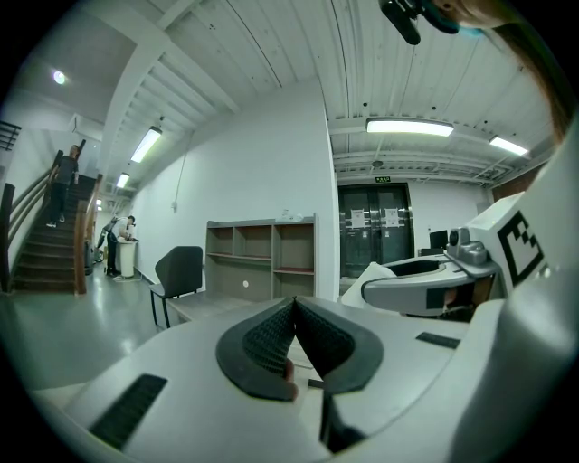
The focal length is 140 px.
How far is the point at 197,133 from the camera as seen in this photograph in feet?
5.083

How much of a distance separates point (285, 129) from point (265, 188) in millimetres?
552

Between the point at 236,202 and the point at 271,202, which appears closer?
the point at 271,202

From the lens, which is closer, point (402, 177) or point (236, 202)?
point (236, 202)

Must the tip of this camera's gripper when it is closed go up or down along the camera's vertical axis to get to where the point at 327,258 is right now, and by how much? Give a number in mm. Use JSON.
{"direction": "down", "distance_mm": 118}

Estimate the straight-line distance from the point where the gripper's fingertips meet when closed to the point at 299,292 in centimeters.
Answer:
80.6

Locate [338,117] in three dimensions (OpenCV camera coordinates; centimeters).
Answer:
(66.9, -156.9, 151.5)

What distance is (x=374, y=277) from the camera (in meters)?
0.127

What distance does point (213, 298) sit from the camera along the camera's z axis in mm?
883

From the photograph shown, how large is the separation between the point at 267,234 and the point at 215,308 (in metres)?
0.605

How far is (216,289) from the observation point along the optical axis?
1051 mm

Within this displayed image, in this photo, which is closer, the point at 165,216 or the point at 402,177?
the point at 165,216

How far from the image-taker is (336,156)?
2.261 meters

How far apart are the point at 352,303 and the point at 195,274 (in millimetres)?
1297

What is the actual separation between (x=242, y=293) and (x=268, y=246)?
1.458ft

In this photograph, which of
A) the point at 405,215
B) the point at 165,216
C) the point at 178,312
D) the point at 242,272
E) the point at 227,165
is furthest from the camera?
the point at 405,215

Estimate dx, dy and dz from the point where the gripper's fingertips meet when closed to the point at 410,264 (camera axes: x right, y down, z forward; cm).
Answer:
(14.9, -0.8, 3.2)

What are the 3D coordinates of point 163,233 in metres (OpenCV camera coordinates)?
(-1.876, 0.055, 1.586)

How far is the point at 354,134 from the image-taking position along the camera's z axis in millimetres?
1818

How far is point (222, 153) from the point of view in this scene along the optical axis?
124.8 cm

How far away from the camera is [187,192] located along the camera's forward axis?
1.414 meters

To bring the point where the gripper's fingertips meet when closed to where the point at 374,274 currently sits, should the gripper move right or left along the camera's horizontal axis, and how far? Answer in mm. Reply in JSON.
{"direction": "right", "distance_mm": 83}

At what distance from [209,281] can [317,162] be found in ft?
4.113

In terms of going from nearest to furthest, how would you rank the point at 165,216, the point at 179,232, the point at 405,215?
the point at 179,232
the point at 165,216
the point at 405,215

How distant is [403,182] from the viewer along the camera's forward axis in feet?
9.158

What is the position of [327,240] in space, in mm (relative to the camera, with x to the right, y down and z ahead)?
(224, 67, 818)

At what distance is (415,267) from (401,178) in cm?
392.5
